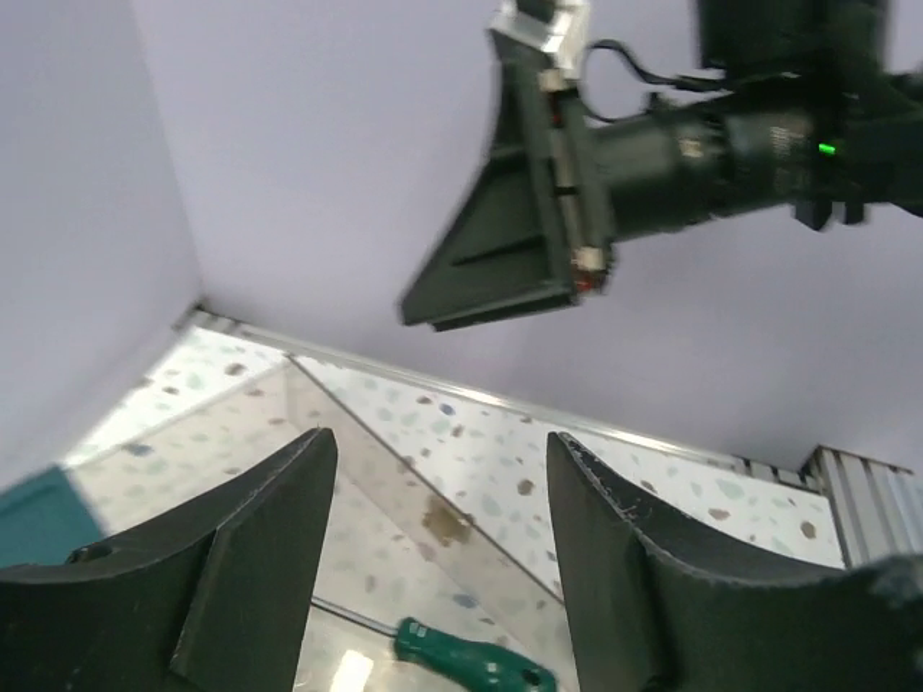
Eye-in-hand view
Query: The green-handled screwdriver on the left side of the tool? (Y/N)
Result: N
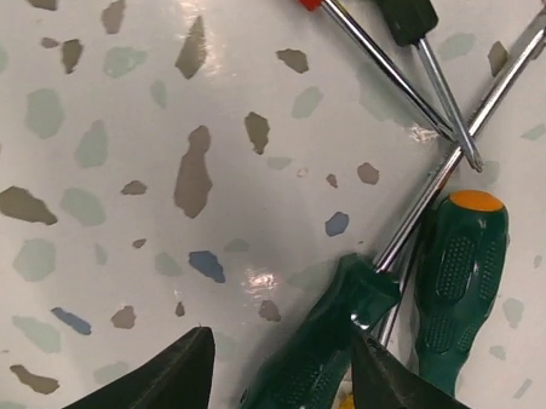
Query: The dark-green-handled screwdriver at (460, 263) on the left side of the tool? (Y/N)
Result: N
